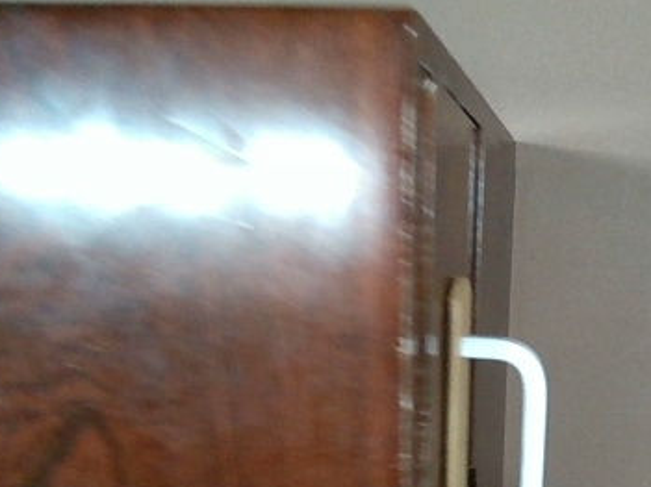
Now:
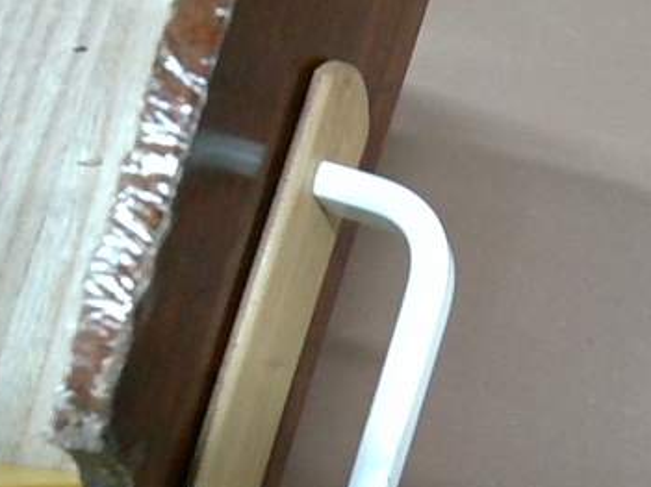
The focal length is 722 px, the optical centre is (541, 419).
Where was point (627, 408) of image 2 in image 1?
out of view
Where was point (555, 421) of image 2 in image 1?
out of view
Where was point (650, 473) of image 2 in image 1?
out of view
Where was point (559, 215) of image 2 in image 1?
out of view
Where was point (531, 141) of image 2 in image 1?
out of view
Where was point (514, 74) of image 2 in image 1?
out of view
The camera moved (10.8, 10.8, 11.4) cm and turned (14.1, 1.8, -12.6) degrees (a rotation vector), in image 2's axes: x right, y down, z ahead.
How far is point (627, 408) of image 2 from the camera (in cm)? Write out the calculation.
Match in image 1: out of view, so can't triangulate
Depth ≈ 28.1 cm
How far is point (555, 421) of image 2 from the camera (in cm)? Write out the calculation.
Match in image 1: out of view, so can't triangulate
Depth ≈ 28.3 cm
